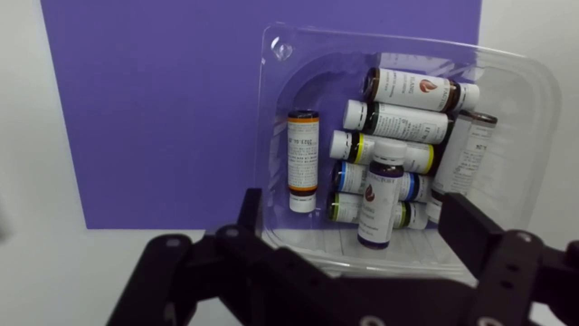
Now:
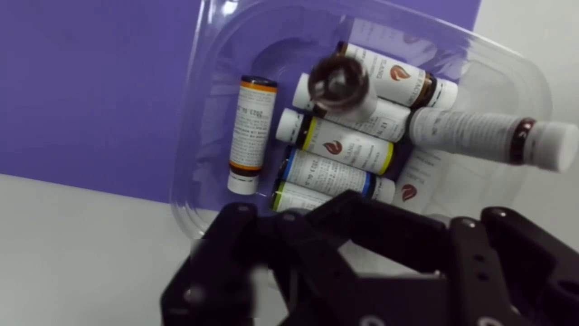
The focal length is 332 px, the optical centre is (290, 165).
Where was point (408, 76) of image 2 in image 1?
[435, 86]
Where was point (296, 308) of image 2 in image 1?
on the gripper
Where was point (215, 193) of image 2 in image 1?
[275, 215]
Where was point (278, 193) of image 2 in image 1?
[335, 204]
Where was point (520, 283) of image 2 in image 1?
on the gripper
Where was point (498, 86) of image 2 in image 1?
[511, 82]
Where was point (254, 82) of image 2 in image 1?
[300, 117]
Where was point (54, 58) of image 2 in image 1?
[126, 122]
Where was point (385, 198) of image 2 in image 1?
[428, 193]
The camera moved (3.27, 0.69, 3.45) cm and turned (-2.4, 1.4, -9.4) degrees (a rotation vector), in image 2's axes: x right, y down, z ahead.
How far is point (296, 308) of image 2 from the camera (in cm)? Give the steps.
Match in image 1: it moves with the camera, so can't triangulate
Depth ≈ 8.5 cm
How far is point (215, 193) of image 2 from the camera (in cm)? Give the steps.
Match in image 1: (275, 215)
Lens distortion: small
Corrected for the turn = (275, 215) rotated by (2.4, -1.4, 9.4) degrees = (260, 197)
Parallax in x = 260 − 215 = 45 px
Pixels from centre = 260 − 290 = -30 px
Depth = (focal length × move right − pixels from centre × move ahead) / parallax = (332 × 3.27 − (-30) × 3.45) / 45 = (1085.64 − (-103.5)) / 45 = 1189.14 / 45 = 26.4 cm
